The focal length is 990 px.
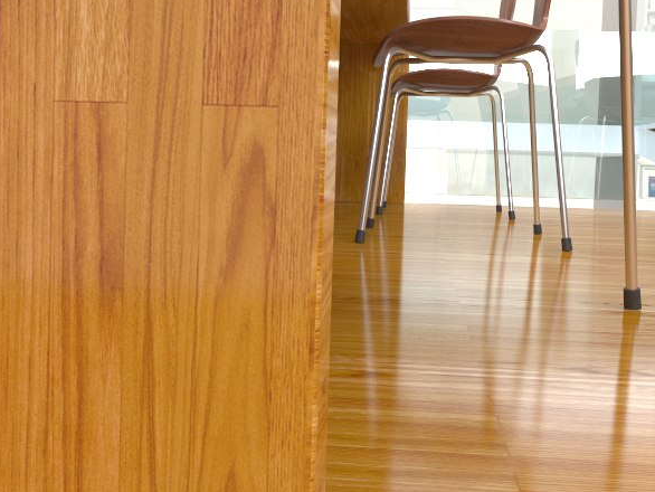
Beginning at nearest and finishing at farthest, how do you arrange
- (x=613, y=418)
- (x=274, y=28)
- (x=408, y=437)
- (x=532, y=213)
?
(x=274, y=28), (x=408, y=437), (x=613, y=418), (x=532, y=213)

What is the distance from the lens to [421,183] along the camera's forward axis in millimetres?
3559

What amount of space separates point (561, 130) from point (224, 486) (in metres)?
3.37

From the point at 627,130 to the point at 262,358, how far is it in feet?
2.50

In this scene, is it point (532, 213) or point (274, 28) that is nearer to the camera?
point (274, 28)

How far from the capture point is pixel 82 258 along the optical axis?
32cm

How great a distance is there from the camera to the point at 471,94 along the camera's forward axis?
9.32ft

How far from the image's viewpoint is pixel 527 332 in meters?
0.87

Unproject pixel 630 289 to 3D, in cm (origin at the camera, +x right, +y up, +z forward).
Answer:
(31, -4, 103)

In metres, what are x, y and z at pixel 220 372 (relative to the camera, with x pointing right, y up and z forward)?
(-0.03, -0.04, 0.32)

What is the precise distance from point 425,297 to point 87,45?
2.58 feet

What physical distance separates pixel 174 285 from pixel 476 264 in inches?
45.7

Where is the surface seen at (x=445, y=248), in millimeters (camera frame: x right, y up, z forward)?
(201, -4, 1693)

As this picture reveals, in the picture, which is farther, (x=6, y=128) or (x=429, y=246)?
(x=429, y=246)

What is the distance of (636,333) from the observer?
0.88 meters

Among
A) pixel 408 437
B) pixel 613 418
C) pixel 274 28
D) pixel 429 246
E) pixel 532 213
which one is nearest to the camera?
pixel 274 28

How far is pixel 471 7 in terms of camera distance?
350 cm

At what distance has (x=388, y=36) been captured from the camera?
5.81 feet

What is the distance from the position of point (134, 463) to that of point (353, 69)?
3165 millimetres

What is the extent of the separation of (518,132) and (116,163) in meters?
3.33

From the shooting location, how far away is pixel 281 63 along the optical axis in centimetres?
31

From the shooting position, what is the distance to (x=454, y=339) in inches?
32.5

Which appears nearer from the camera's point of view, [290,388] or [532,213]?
[290,388]
